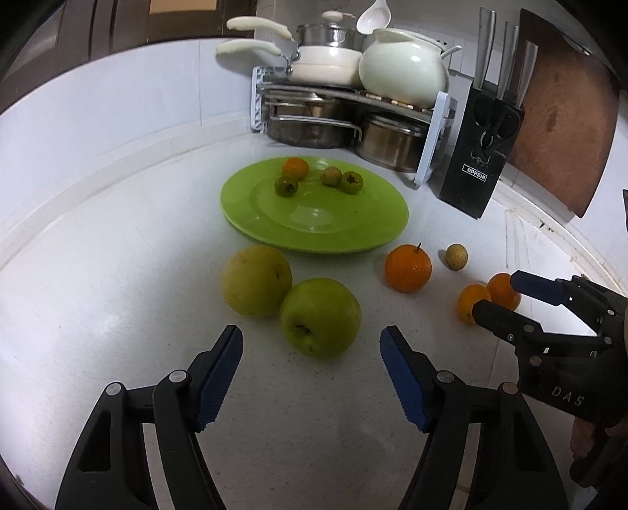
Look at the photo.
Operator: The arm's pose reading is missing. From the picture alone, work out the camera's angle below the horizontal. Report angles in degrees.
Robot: 42
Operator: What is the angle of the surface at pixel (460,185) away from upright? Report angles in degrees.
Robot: 5
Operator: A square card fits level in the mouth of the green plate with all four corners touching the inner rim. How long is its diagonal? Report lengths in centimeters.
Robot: 20
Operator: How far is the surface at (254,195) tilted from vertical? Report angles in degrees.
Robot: 72
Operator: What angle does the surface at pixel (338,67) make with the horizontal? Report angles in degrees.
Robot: 74
